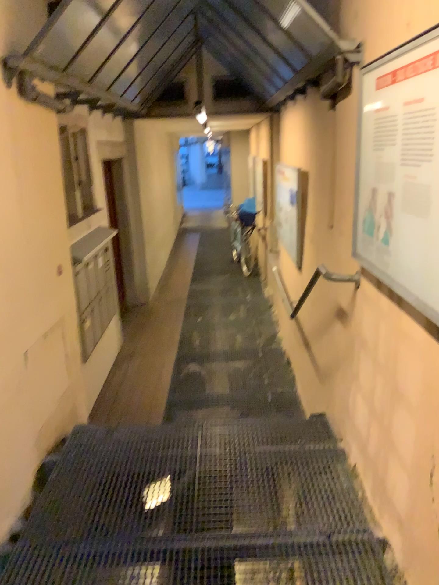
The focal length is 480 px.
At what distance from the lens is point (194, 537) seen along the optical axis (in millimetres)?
2174

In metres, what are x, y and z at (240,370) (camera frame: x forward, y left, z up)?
(4.81, -0.21, -0.84)

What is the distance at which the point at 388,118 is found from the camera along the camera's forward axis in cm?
194

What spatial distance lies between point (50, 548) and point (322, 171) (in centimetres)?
287

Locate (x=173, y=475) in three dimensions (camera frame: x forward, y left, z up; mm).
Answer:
(2605, 241, -1019)

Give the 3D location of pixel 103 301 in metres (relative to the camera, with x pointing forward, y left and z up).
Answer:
(4.50, 1.07, -0.14)

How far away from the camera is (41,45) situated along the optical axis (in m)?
2.49

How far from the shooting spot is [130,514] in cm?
233

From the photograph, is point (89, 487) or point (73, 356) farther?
point (73, 356)

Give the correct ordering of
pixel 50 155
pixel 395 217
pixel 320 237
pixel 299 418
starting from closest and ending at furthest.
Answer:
pixel 395 217 → pixel 50 155 → pixel 299 418 → pixel 320 237

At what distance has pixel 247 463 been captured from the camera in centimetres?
266

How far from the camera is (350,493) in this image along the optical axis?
239 cm

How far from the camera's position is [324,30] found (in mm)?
2646

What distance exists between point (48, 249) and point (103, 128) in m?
2.51

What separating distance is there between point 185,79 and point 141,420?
3249mm

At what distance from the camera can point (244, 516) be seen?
2270 millimetres

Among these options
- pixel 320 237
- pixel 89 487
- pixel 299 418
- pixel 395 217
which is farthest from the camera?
pixel 320 237

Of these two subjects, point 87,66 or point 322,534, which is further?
point 87,66

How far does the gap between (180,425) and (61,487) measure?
80 cm

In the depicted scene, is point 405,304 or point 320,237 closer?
point 405,304

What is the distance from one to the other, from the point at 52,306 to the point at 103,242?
1.83 m

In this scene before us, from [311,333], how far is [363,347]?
1395 mm

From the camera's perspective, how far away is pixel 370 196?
2195mm
